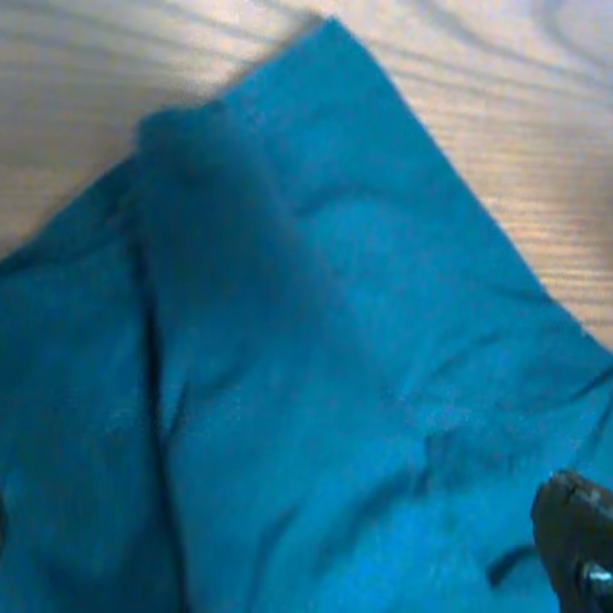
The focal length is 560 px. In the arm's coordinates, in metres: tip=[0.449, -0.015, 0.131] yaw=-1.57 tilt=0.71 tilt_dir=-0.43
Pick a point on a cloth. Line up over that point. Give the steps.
Cloth: pixel (269, 383)
Where the gripper would land: (157, 448)
Offset right in the image ≈ 0.042 m
Offset up in the image ≈ 0.025 m
Image right, in the arm's axes = (cos(yaw), sin(yaw)) = (cos(-1.57), sin(-1.57)) = (0.001, -1.000)
Image up, in the arm's axes = (-sin(yaw), cos(yaw)) = (1.000, 0.001)
Move = offset right * image right + offset up * image up = 0.042 * (0.001, -1.000) + 0.025 * (1.000, 0.001) = (0.025, -0.042) m
Goal = tip + move = (0.449, -0.015) + (0.025, -0.042) = (0.474, -0.057) m
Length of the move = sqrt(0.025^2 + (-0.042)^2) = 0.049 m
Lined up before the move (within 0.02 m)? 0.049 >= 0.02, so no
